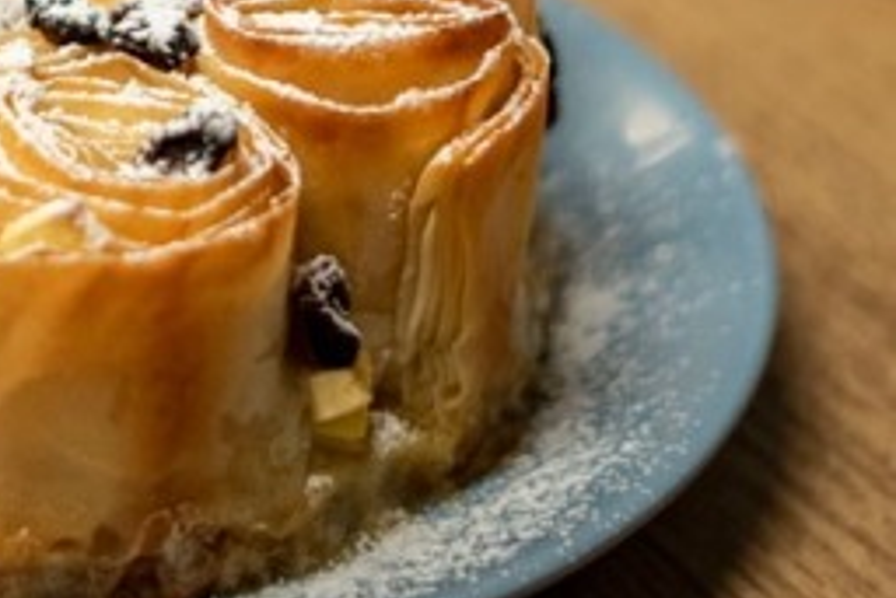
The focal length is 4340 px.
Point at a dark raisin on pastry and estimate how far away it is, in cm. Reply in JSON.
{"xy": [320, 316], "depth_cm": 57.1}
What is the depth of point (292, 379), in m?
0.574
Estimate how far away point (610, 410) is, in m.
0.607
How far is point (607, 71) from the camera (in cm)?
68.8
